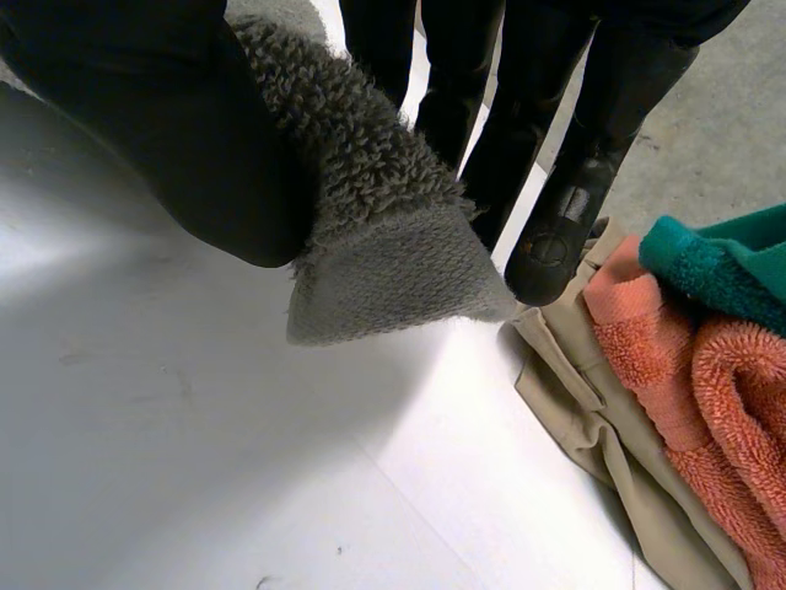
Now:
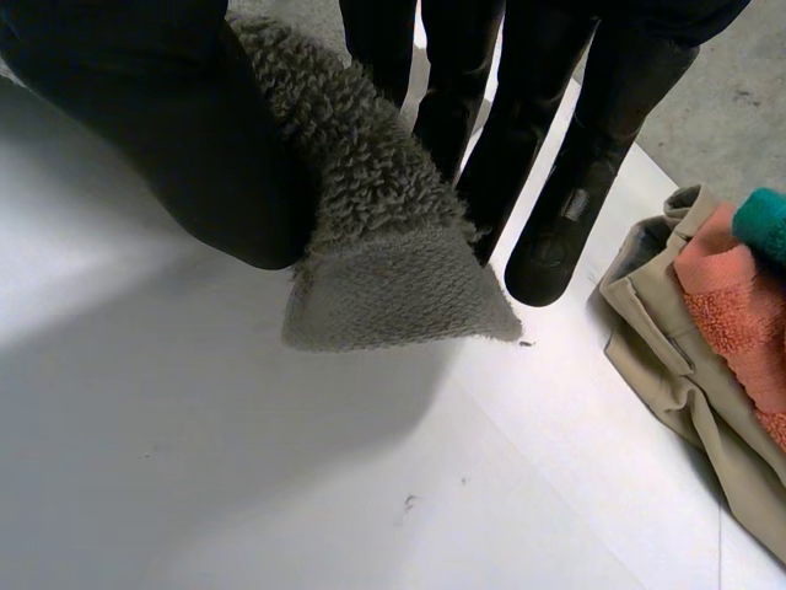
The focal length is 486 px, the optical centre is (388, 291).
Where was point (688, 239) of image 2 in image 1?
[597, 267]
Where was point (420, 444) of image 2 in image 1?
[286, 505]
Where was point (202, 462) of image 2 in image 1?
out of view
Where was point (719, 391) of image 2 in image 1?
[629, 428]
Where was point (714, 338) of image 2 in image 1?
[623, 371]
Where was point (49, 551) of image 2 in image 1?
out of view
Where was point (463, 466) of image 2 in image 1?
[341, 530]
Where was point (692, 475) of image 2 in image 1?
[604, 518]
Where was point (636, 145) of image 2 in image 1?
hidden
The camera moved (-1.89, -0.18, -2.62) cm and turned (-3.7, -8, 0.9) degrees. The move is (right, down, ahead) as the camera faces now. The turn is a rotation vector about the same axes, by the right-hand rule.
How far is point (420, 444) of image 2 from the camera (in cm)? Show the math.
In image 1: (286, 505)
Lens distortion: small
Corrected for the turn = (286, 505) rotated by (3.7, 8, -0.9) degrees = (360, 466)
Disparity in x = 360 - 420 = -60 px
Pixels from centre = 360 - 388 = -28 px
Depth = (focal length * move right - pixels from centre * move ahead) / disparity = (486 * (-1.89) - (-28) * (-2.62)) / (-60) = (-918.54 - 73.36) / (-60) = -991.9 / (-60) = 16.5 cm
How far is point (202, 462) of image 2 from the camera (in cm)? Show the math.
In image 1: out of view, so can't triangulate
Depth by eye ≈ 12.3 cm
